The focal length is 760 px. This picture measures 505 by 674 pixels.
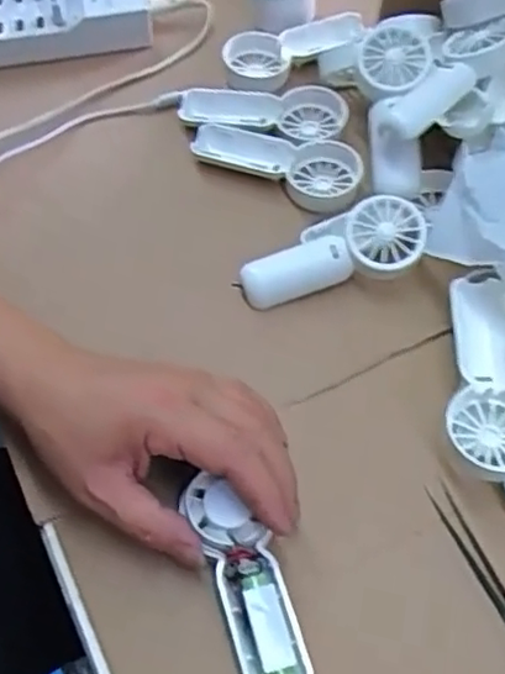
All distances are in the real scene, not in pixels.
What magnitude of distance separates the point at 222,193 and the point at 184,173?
30 millimetres

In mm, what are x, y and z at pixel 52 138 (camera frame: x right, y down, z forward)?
(-138, -137, 515)

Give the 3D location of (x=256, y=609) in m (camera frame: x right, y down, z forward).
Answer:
(0.001, 0.125, 0.350)

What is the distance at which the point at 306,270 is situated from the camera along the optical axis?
451 millimetres

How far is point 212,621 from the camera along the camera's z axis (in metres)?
0.388

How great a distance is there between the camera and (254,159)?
0.497 metres

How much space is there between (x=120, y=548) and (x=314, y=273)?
0.191 m

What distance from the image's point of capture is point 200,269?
1.579 ft

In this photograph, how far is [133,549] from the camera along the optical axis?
1.286ft

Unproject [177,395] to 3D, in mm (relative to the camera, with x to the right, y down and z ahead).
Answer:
(-36, 28, 360)

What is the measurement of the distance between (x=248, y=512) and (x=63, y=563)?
10.4 cm

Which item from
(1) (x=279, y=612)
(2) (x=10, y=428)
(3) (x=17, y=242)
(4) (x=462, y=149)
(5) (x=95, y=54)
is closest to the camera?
(1) (x=279, y=612)

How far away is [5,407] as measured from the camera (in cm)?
38.1

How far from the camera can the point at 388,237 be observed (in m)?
0.449

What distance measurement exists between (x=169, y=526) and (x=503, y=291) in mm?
223

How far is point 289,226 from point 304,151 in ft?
0.178

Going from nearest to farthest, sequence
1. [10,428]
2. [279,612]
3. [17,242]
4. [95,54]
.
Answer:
[279,612]
[10,428]
[17,242]
[95,54]

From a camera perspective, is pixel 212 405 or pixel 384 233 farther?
pixel 384 233

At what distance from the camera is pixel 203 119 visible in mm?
511

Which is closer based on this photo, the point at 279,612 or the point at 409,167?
the point at 279,612

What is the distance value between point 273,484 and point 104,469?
80 millimetres

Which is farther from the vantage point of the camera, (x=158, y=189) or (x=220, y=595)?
(x=158, y=189)

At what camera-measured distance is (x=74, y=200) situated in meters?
0.502
